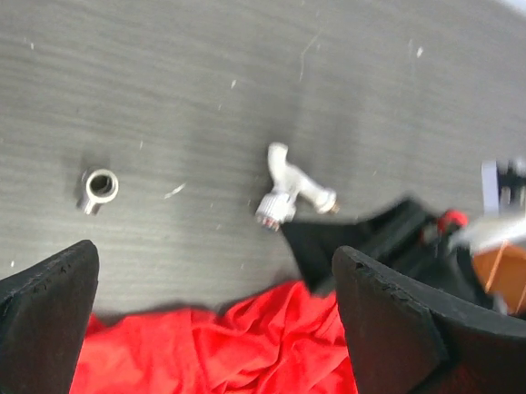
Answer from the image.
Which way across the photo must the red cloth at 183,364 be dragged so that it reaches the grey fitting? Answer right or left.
left
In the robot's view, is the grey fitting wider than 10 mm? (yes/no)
yes
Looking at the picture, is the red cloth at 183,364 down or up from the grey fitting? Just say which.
down
